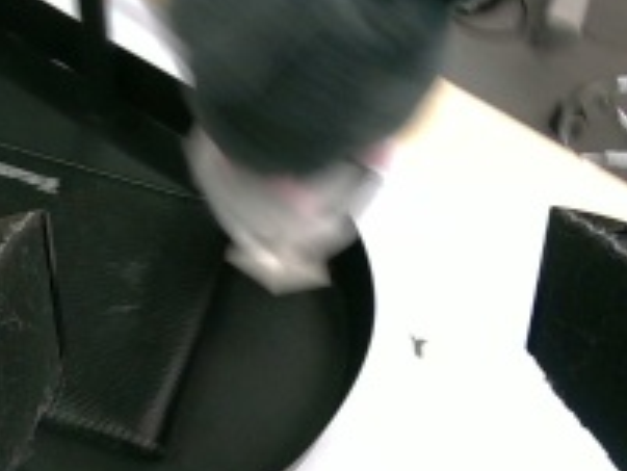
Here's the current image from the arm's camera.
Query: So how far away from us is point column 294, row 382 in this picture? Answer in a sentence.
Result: The depth of point column 294, row 382 is 9.2 in.
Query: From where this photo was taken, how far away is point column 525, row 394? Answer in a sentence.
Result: The distance from the camera to point column 525, row 394 is 10.0 in.
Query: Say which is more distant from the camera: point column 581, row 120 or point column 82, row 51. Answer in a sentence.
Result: Of point column 581, row 120 and point column 82, row 51, the one with the larger depth is point column 581, row 120.
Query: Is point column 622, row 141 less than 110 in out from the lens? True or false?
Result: true
